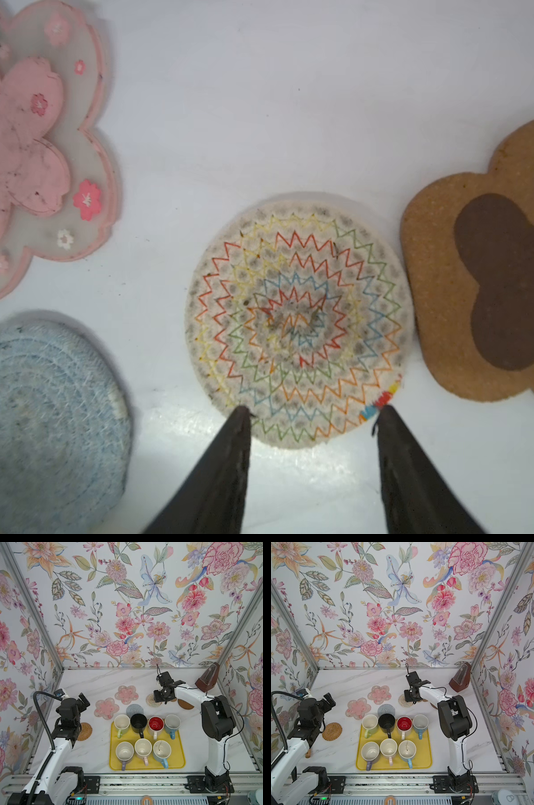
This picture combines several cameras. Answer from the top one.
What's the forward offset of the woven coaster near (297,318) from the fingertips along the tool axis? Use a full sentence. Ignoring sideways offset, the woven coaster near (297,318) is ahead of the fingertips along the gripper's axis by 4.2cm.
